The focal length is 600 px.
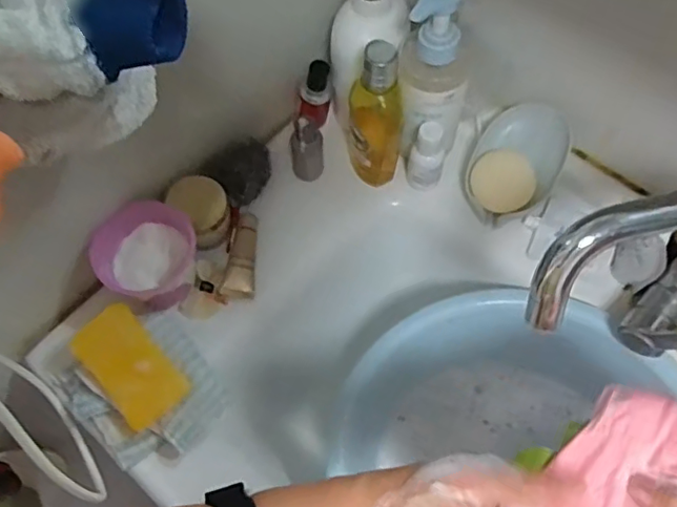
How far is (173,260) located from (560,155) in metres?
0.368

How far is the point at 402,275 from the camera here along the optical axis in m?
0.677

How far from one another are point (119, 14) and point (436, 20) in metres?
0.287

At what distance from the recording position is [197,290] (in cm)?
56.5

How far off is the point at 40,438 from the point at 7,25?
51.1cm

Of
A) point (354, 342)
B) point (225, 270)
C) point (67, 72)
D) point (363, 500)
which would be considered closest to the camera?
point (67, 72)

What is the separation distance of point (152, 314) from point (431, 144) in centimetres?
29.9

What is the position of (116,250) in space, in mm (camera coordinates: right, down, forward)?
(-197, -3, 532)

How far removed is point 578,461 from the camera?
0.342 meters

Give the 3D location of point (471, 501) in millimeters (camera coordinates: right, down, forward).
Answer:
(70, 130, 312)

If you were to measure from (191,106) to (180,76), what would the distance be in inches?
1.36

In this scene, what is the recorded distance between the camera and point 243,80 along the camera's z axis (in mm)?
564

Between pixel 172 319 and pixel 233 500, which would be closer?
pixel 233 500

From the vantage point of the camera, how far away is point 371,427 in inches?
22.62

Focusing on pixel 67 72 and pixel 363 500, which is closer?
pixel 67 72

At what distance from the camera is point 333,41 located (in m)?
0.572

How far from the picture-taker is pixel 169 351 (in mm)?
516

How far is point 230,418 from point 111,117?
0.302m

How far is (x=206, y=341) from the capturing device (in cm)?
53.8

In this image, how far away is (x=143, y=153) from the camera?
0.512m

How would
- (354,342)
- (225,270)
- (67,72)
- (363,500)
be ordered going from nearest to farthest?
(67,72) < (363,500) < (225,270) < (354,342)

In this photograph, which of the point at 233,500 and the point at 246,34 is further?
the point at 246,34

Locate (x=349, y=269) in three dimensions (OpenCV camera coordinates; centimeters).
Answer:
(1.2, 1.8, 65.5)
